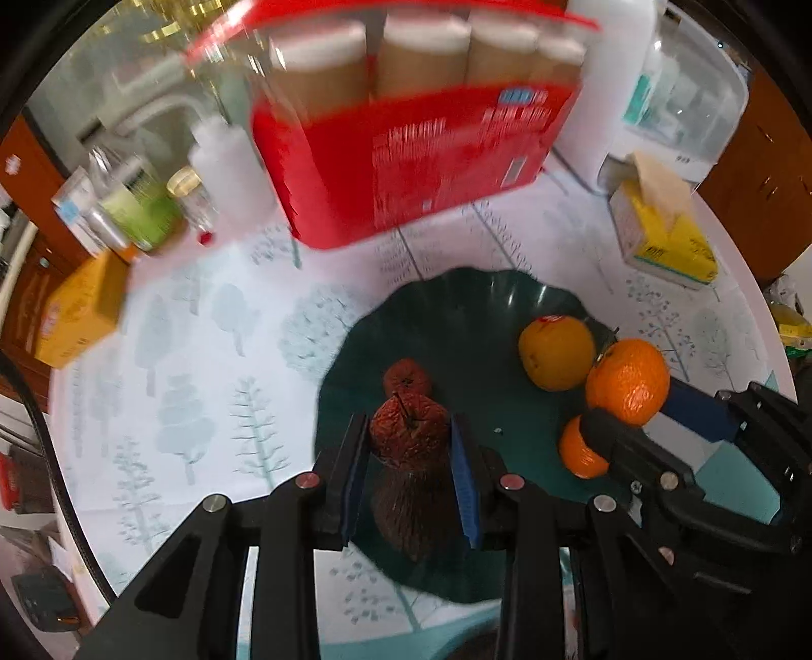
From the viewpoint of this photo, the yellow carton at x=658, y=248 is 0.226 m away.
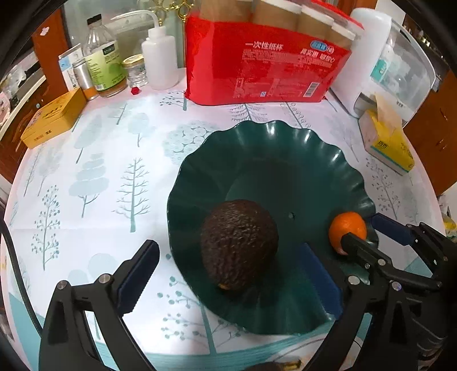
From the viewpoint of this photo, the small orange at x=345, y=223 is 0.146 m away.
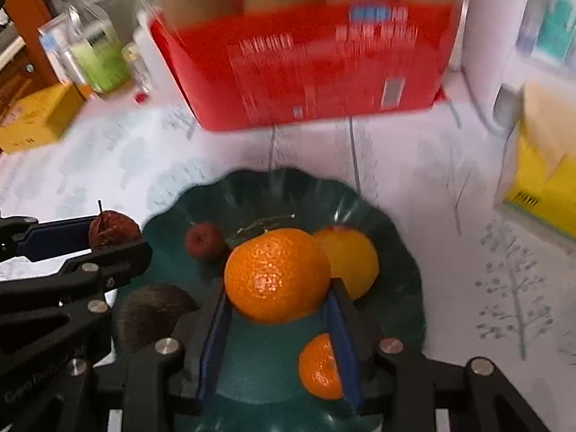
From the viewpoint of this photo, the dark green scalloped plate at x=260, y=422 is 0.181 m away.
